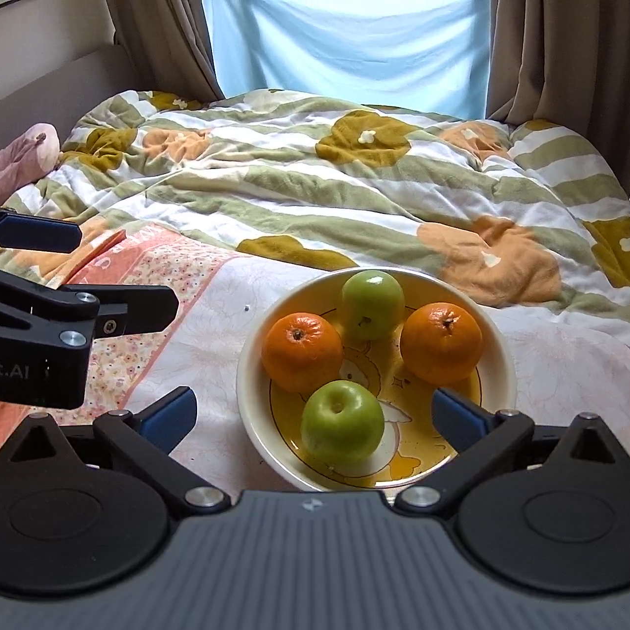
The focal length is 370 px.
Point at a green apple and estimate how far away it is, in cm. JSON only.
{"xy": [342, 423], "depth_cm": 20.4}
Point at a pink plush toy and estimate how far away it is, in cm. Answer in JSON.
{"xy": [30, 157], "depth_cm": 79.1}
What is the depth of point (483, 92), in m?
1.11
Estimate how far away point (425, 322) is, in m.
0.25
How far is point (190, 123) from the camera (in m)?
1.10
